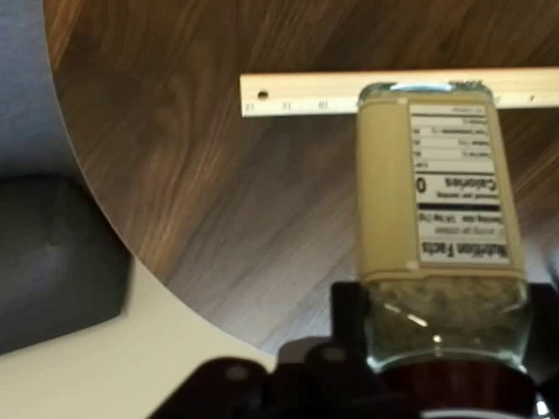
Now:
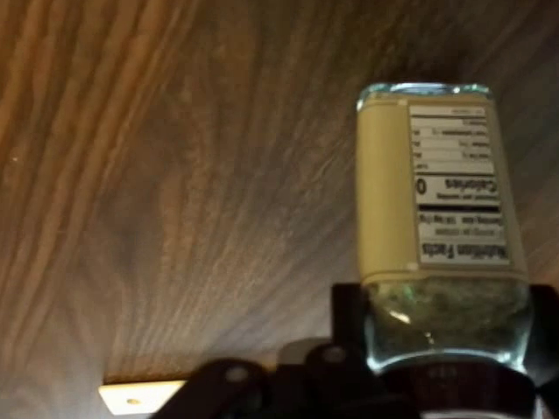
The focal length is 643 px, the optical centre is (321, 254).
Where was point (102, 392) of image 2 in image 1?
[241, 84]
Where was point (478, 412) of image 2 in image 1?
moved
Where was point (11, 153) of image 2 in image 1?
out of view
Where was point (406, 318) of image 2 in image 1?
moved
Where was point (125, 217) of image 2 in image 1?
out of view
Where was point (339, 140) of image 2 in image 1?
out of view
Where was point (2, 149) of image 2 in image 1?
out of view
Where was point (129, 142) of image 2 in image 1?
out of view
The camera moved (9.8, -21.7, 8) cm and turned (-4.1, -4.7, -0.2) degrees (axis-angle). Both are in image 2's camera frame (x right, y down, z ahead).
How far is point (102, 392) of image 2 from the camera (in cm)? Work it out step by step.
In image 1: (241, 84)
Lens distortion: small
Corrected for the turn = (241, 84) rotated by (4.1, 4.7, 0.2) degrees = (294, 35)
Shift in y = 35 − 392 = -357 px
Pixels from centre = 35 − 254 = -219 px
Depth = (focal length × move down − pixels from centre × move ahead) / shift = (643 × (-21.7) − (-219) × 8) / (-357) = (-13953.1 − (-1752)) / (-357) = -12201.1 / (-357) = 34.2 cm
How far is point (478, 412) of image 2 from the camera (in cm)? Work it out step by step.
In image 1: it moved, so can't triangulate
Estimated depth ≈ 14.0 cm
